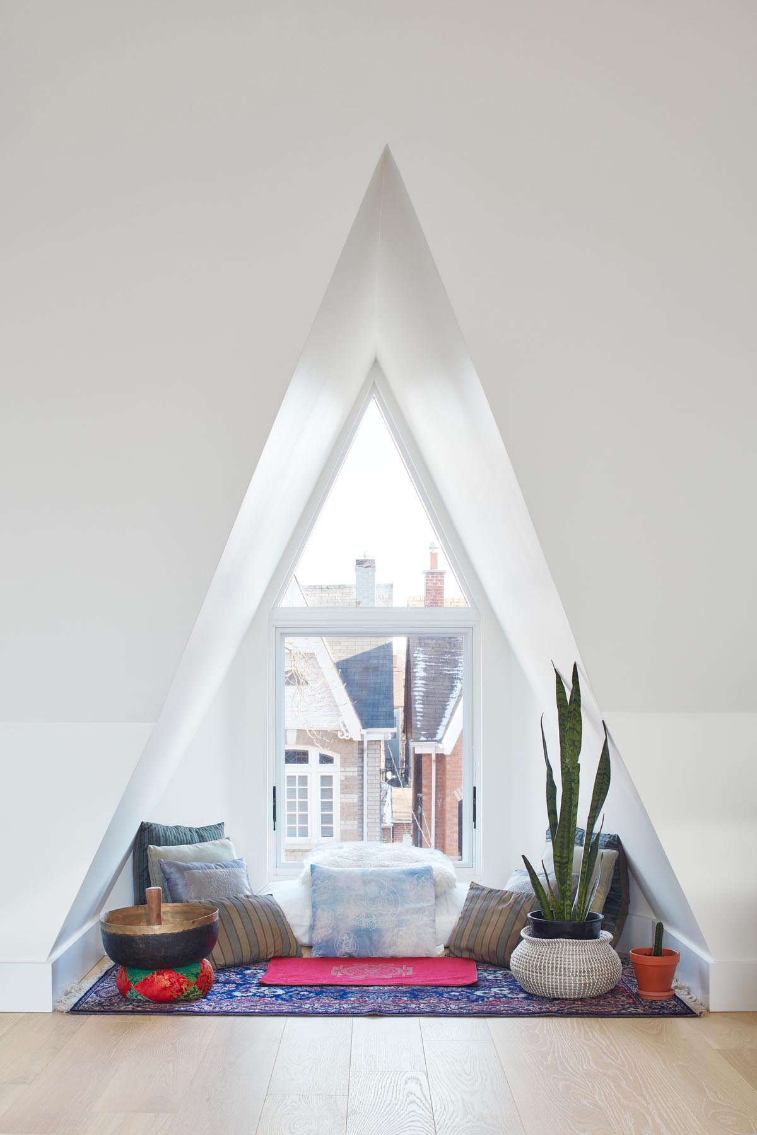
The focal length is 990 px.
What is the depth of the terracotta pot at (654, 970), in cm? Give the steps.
Edges: (651, 947), (651, 1000)
Actual size ≈ 19.3 cm
Apparent size = 1000 - 947 = 53 px
Distance = focal length · actual size / apparent size = 990 · 19.3 / 53 = 360.5 cm
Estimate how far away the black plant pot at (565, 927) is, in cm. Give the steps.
Edges: (527, 922), (602, 925)
Actual size ≈ 27.3 cm
Apparent size = √((602 - 527)² + (925 - 922)²) = 75 px
Distance = focal length · actual size / apparent size = 990 · 27.3 / 75 = 360.4 cm
